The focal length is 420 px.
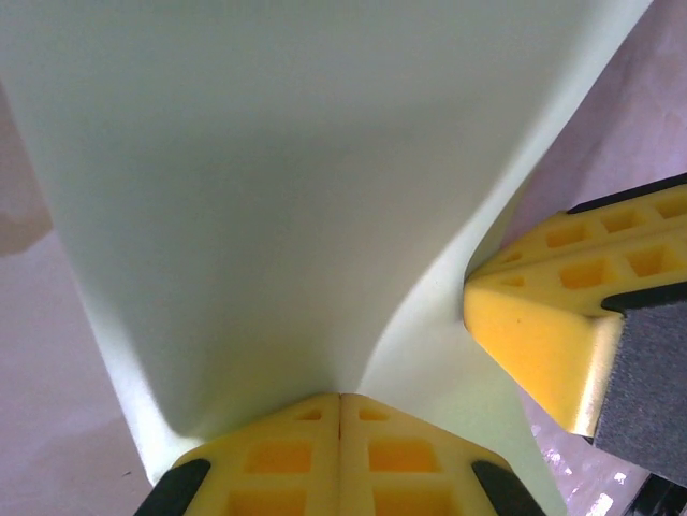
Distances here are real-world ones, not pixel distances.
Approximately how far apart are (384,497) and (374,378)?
0.133ft

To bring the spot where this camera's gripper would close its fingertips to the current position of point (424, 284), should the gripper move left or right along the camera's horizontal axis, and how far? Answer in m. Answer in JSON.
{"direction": "right", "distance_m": 0.020}

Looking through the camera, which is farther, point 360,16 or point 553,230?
point 553,230

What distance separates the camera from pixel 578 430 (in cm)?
9.1

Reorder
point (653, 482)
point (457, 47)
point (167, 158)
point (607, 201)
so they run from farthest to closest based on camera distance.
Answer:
point (653, 482)
point (607, 201)
point (457, 47)
point (167, 158)

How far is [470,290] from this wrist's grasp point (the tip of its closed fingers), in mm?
45

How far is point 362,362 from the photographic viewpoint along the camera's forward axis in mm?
95

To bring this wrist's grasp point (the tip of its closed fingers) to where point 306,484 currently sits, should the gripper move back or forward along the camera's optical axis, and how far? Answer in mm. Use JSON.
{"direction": "back", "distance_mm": 35}

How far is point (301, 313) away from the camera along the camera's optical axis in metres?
0.081

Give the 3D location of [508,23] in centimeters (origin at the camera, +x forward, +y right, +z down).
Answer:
(9.5, 3.9, -5.4)

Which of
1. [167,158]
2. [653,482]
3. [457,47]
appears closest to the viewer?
[167,158]

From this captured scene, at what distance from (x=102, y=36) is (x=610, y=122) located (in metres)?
0.153

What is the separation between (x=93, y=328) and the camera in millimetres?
62

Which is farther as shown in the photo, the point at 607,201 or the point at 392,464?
the point at 607,201

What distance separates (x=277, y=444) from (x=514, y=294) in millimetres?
61

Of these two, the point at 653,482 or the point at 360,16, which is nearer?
the point at 360,16

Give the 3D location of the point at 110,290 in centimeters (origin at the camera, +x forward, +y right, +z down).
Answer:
(6.1, -3.3, 0.4)

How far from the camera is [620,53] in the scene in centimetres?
13.6

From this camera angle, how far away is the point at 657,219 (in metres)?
0.096

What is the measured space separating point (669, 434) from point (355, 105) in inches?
3.52

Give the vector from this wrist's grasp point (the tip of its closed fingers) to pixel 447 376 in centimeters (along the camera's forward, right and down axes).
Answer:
(2.1, 2.9, -0.3)

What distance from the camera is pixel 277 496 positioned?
0.059m

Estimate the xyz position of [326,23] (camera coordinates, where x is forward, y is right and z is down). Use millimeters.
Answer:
(70, -2, -40)

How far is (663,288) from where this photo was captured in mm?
77

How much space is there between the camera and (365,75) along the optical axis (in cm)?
7.7

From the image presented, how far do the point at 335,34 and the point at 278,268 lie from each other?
41 mm
